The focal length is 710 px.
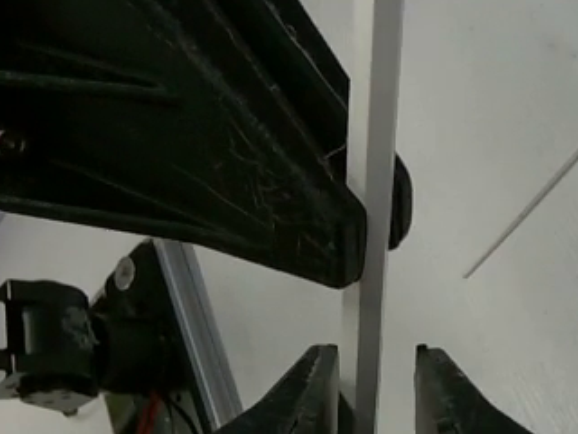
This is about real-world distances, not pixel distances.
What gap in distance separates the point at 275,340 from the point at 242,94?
0.426 meters

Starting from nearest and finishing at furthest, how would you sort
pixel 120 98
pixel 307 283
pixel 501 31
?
pixel 120 98 < pixel 501 31 < pixel 307 283

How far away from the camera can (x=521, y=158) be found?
1.337ft

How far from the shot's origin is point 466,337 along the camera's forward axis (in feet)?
1.342

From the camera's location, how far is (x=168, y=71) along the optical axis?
11.1 cm

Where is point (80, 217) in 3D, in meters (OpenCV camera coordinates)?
(-0.037, 0.000, 0.133)

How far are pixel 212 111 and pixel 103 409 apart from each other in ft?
1.945

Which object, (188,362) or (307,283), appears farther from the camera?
(188,362)

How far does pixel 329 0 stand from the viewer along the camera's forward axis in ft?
1.804

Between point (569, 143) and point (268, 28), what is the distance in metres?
0.312

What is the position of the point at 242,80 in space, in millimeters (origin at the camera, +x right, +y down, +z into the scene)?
(-6, -20, 106)

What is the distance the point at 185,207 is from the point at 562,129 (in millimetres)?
324

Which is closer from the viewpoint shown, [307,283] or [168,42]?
[168,42]

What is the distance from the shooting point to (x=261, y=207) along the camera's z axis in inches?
4.32

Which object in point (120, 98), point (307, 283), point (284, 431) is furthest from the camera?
point (307, 283)

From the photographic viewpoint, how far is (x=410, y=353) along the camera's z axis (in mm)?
434

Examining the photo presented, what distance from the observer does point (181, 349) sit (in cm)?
56.8

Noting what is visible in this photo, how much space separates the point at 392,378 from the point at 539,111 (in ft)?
0.609

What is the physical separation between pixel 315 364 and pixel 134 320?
480 millimetres

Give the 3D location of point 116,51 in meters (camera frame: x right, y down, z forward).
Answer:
(-0.027, -0.026, 0.117)

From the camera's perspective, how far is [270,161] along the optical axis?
0.105 m

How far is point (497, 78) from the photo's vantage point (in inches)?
16.92

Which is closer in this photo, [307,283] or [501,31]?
[501,31]
